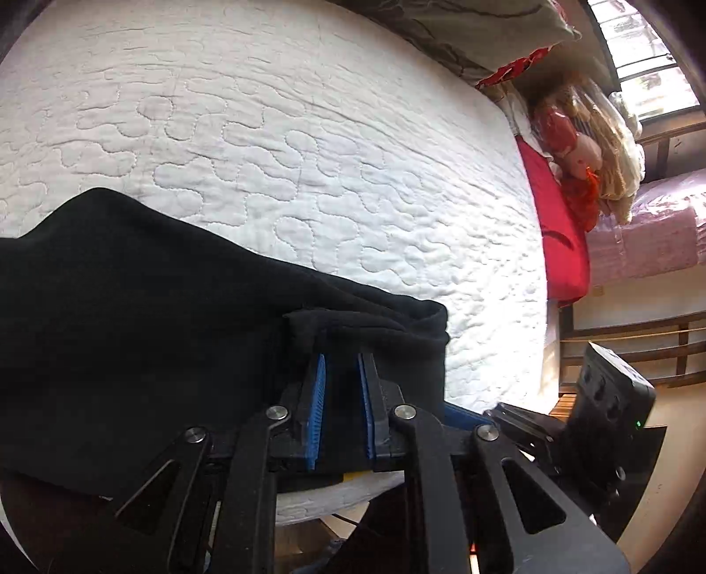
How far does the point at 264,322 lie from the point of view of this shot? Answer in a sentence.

The point at 264,322 sits about 4.5 in away.

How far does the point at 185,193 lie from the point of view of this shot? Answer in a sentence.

The point at 185,193 sits about 4.2 in away.

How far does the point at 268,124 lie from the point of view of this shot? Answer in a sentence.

The point at 268,124 sits about 5.2 in away.

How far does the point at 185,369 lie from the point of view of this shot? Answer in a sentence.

The point at 185,369 sits about 3.7 in away.

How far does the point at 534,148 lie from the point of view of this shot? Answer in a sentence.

The point at 534,148 sits about 20.3 in away.

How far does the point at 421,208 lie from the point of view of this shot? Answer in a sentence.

The point at 421,208 sits about 7.5 in away.

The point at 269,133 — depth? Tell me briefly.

5.2 in.

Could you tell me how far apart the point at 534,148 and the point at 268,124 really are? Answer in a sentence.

It comes to 28.9 in.

